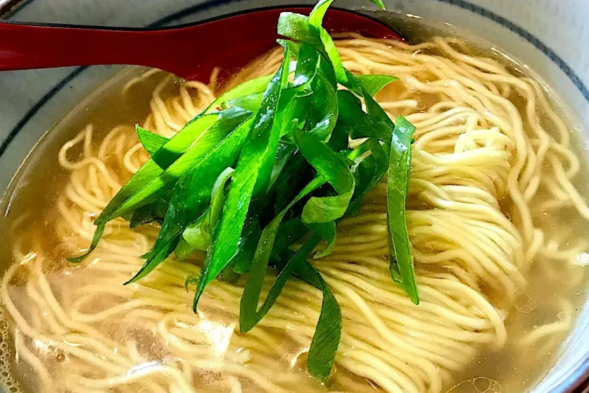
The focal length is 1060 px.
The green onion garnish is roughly 6.6 centimeters across.
